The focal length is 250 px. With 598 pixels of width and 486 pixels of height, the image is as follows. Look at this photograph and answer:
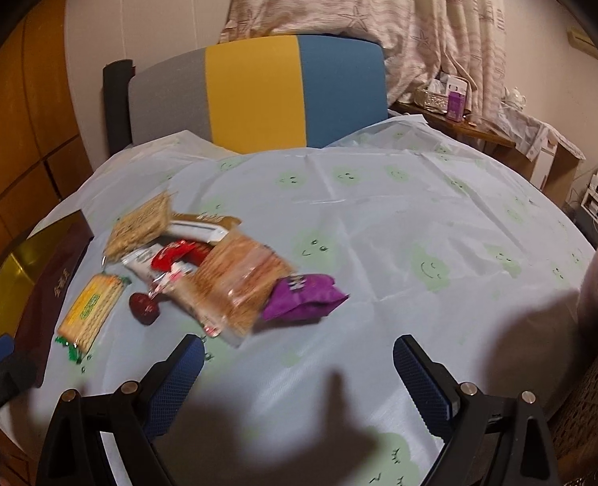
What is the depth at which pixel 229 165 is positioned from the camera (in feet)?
1.40

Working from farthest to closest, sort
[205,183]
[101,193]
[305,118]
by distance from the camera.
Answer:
[305,118]
[101,193]
[205,183]

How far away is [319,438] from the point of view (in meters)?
0.11

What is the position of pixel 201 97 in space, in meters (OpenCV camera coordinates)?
(-0.386, -0.593, 0.802)

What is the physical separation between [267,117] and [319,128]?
21.2 centimetres

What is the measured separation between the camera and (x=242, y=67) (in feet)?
2.53

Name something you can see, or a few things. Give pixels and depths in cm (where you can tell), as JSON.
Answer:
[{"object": "oat bar pack", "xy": [142, 223], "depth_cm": 24.3}, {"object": "cluttered side shelf", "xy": [496, 137]}, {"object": "red date", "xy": [143, 305], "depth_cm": 17.9}, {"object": "yellow cracker pack", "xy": [91, 305], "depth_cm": 17.1}, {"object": "purple packet", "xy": [303, 298], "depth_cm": 15.5}, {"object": "clear biscuit bag", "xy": [239, 286]}]

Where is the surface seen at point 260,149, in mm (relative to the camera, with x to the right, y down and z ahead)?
(-155, -384, 944)

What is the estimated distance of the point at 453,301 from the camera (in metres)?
0.19

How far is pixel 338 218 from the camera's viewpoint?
0.950ft

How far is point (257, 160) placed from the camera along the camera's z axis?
41.9 cm

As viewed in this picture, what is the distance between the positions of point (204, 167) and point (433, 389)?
44.9cm

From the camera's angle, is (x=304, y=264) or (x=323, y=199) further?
(x=323, y=199)

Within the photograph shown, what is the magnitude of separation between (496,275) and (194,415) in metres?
0.32

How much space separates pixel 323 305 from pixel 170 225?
0.667 ft

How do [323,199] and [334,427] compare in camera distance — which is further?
[323,199]

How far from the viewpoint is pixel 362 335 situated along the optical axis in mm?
171

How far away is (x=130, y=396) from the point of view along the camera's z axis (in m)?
0.05
